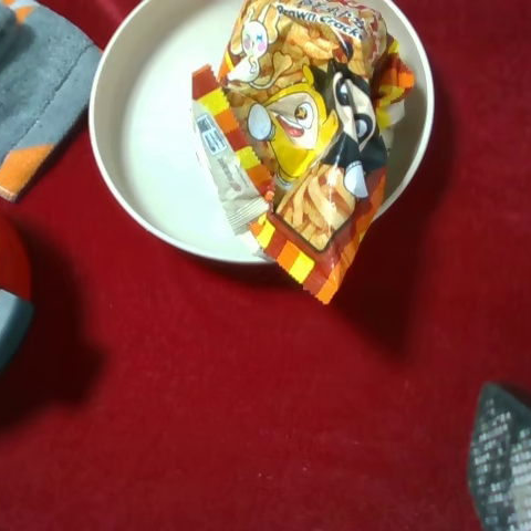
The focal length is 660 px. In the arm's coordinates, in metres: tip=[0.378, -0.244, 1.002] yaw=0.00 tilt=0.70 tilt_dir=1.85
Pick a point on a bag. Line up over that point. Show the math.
Bag: at (309, 123)
Where the gripper would land: (306, 453)
Gap right in the image ≈ 0.015 m
Gap up in the image ≈ 0.187 m
Image right, in the arm's axes = (cos(yaw), sin(yaw)) = (cos(0.00), sin(0.00)) = (1.000, 0.000)
Image up, in the arm's axes = (-sin(yaw), cos(yaw)) = (0.000, 1.000)
Move = gap right × image right + gap up × image up = 0.015 × (1.000, 0.000) + 0.187 × (0.000, 1.000) = (0.015, 0.187) m
New position = tip + move = (0.378, -0.244) + (0.015, 0.187) = (0.393, -0.057) m
Distance to move = √(0.015² + 0.187²) = 0.188 m
Already lined up (within 0.02 m)? 0.188 ≥ 0.02, so no
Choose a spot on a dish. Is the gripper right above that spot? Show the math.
Dish: at (144, 123)
Where the gripper would land: (306, 453)
Gap right in the image ≈ -0.094 m
Gap up in the image ≈ 0.215 m
Image right, in the arm's axes = (cos(yaw), sin(yaw)) = (cos(0.00), sin(0.00)) = (1.000, 0.000)
Image up, in the arm's axes = (-sin(yaw), cos(yaw)) = (0.000, 1.000)
Move = gap right × image right + gap up × image up = -0.094 × (1.000, 0.000) + 0.215 × (0.000, 1.000) = (-0.094, 0.215) m
New position = tip + move = (0.378, -0.244) + (-0.094, 0.215) = (0.284, -0.029) m
Distance to move = √((-0.094)² + 0.215²) = 0.235 m
Lined up (within 0.02 m)? 0.235 ≥ 0.02, so no
